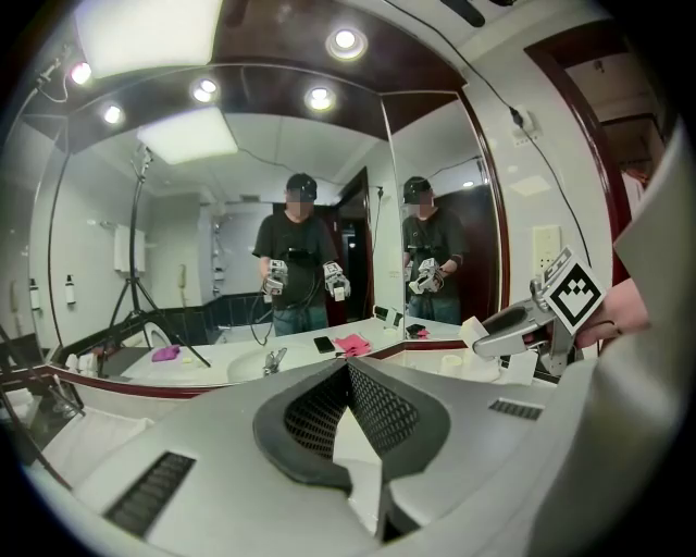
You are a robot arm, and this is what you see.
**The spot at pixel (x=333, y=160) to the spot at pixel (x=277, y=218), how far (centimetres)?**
Roughly 81.4 centimetres in a straight line.

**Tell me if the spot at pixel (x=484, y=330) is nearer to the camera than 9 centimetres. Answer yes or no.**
no

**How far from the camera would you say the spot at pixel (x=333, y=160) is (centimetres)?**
About 129.4 centimetres.

